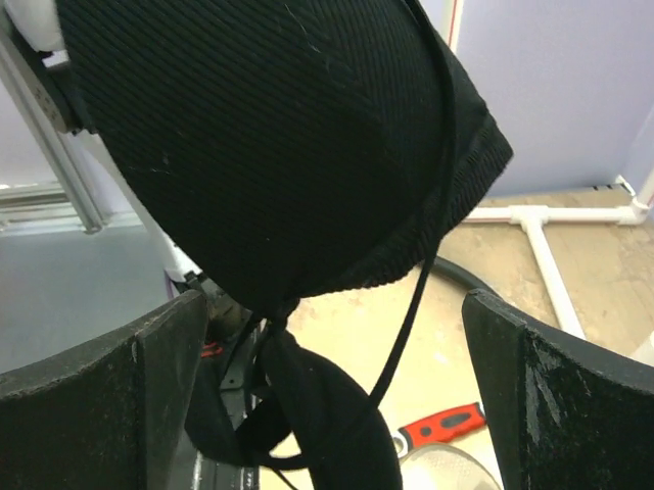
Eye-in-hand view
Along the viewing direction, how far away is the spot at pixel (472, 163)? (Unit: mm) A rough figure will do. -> Around 133 mm
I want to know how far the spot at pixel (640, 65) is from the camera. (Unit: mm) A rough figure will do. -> Around 730 mm
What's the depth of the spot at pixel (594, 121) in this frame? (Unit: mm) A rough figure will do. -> Around 799 mm
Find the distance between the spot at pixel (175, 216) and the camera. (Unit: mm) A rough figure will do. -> Around 111 mm
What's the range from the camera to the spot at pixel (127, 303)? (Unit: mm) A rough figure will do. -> Around 695 mm
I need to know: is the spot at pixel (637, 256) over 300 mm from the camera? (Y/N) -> Y
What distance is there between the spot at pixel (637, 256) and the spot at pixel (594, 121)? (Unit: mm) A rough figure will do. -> Around 259 mm
